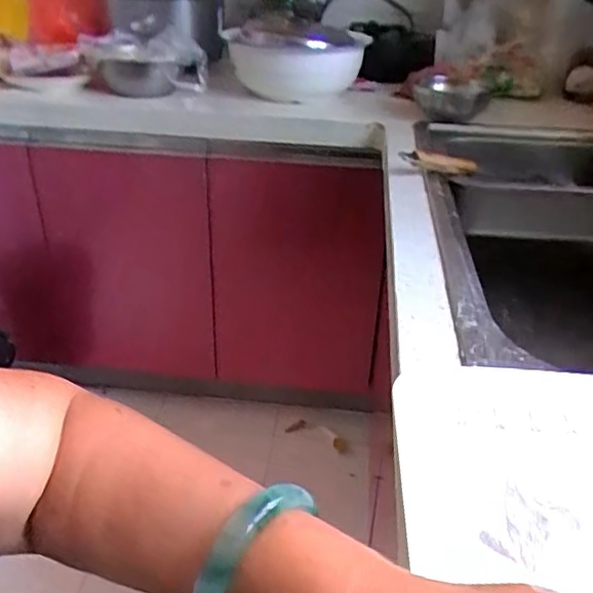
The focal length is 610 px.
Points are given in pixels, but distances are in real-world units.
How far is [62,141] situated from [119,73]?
0.238m

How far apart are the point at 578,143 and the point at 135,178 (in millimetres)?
868

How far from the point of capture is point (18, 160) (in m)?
1.330

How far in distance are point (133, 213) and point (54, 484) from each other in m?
1.102

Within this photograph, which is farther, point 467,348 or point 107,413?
point 467,348

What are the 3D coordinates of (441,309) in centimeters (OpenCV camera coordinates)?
(13.2, 1.2, 55.6)

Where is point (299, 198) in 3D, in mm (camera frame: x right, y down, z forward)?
(5, -203, 1267)

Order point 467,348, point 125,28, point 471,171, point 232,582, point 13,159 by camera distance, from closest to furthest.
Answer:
point 232,582, point 467,348, point 471,171, point 125,28, point 13,159

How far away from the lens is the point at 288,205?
4.144ft

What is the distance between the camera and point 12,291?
1.490 metres

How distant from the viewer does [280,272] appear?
1.366m

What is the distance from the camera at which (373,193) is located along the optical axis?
3.677 feet

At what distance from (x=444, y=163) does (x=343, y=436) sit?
867mm

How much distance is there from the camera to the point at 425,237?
2.268 ft

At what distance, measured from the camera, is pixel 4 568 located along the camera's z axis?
42.21 inches

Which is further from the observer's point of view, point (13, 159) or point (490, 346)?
point (13, 159)

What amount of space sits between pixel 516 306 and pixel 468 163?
0.264 m

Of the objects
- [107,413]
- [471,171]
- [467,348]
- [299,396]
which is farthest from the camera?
[299,396]

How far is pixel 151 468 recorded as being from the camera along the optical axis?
11.65 inches

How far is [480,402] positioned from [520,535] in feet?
0.347

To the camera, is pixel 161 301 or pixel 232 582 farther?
pixel 161 301

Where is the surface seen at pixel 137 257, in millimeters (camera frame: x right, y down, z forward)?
(-358, -89, 1383)

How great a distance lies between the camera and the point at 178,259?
1.355 meters
